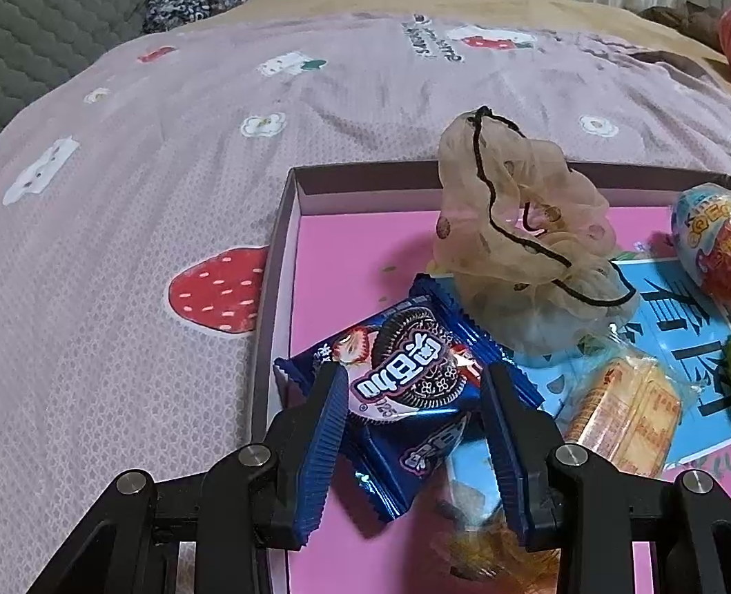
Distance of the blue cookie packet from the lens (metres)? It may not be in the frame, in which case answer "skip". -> 0.140
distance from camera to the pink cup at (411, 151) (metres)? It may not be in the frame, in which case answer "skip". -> skip
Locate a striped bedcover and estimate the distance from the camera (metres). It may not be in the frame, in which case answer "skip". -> skip
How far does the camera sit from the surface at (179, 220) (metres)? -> 0.230
